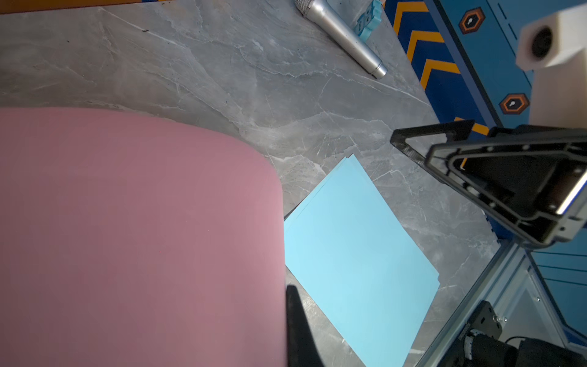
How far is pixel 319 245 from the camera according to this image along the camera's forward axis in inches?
13.41

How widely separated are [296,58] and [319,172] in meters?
0.214

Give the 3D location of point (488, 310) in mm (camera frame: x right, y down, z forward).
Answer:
(434, 262, 442)

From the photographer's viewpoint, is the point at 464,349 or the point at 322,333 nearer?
the point at 322,333

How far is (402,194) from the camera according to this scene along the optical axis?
430 mm

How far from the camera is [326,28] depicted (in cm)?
42.1

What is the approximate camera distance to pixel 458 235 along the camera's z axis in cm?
46.5

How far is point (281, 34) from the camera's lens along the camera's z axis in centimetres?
39.7

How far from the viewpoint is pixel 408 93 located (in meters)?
0.500

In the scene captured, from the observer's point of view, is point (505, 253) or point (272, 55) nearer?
point (272, 55)

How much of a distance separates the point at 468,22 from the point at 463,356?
0.661m

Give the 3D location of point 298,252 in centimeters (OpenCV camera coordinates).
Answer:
(1.8, 10.7, 32.5)

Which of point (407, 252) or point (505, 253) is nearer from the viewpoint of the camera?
point (407, 252)

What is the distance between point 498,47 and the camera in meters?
0.443

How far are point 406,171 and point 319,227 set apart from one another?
0.246 meters

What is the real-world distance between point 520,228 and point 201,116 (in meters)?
0.354

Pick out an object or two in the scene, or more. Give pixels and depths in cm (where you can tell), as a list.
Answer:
- silver microphone (340,35): 42.1 cm
- small blue block (367,19): 41.9 cm
- pink paper (143,238)

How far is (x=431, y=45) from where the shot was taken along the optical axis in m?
0.540
